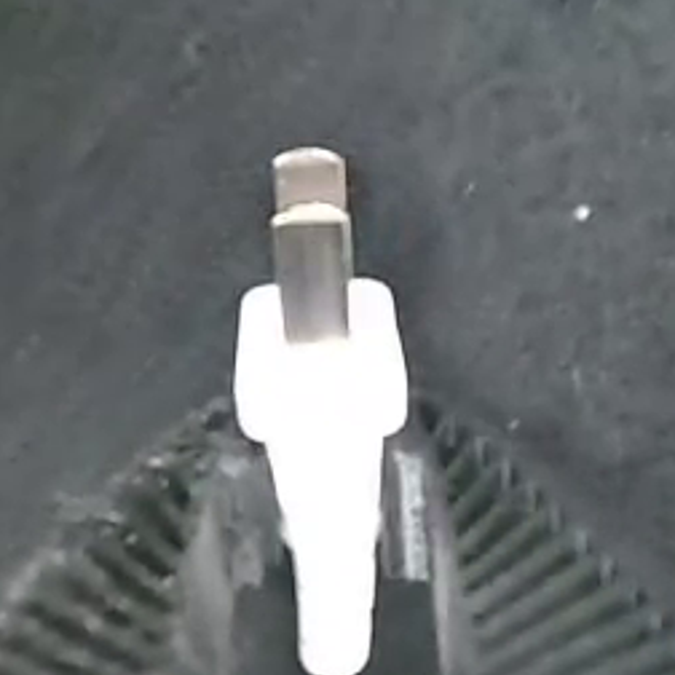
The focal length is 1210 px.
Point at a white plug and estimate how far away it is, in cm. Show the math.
Location: (322, 373)
Endpoints: (237, 413), (405, 413)
Size in the image = 405 - 237 = 168 px
Real size ≈ 1.5 cm
Depth = focal length * real size / size in the image = 1210 * 1.5 / 168 = 10.8 cm
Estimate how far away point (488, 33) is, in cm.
11.7
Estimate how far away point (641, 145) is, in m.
0.122
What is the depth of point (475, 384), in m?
0.126
